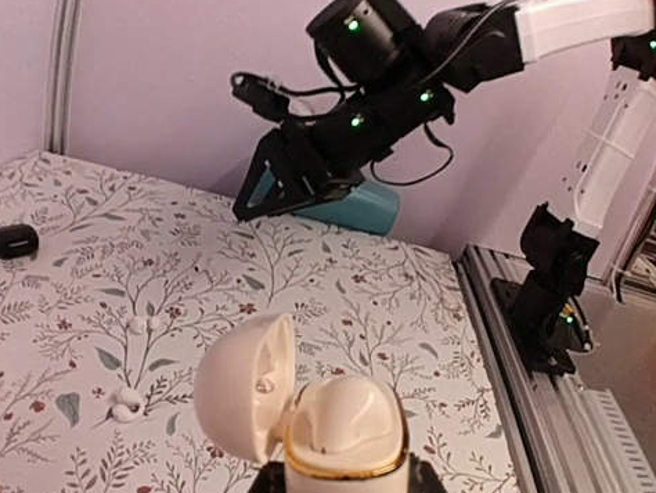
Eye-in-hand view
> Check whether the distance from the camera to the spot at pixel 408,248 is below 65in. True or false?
true
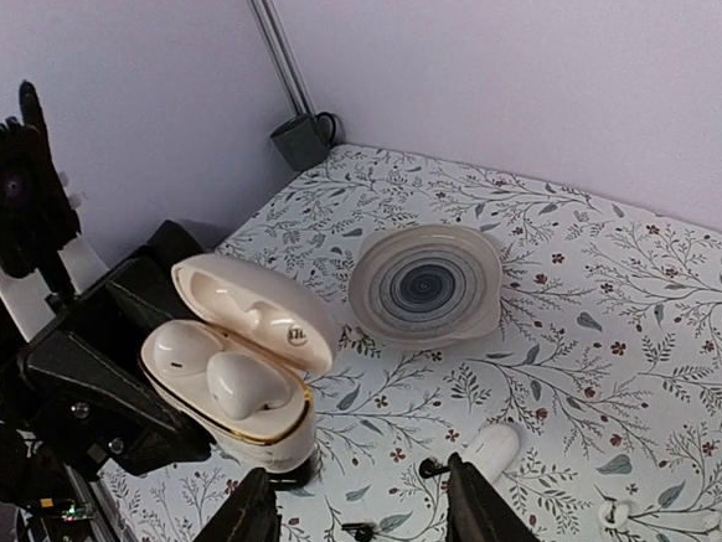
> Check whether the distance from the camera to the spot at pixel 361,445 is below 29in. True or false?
true
